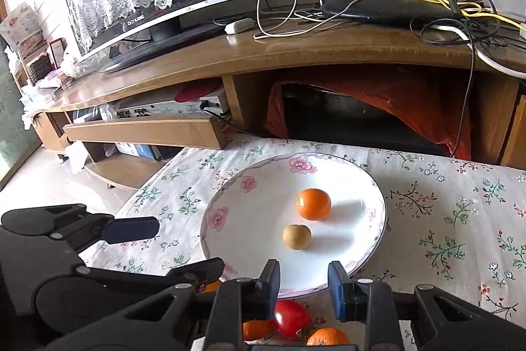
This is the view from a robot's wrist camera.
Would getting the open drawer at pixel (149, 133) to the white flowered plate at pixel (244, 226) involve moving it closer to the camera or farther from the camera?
Closer.
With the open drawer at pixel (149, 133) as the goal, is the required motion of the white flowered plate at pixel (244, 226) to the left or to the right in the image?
Left.
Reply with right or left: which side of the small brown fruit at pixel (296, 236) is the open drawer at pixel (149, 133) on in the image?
Left.
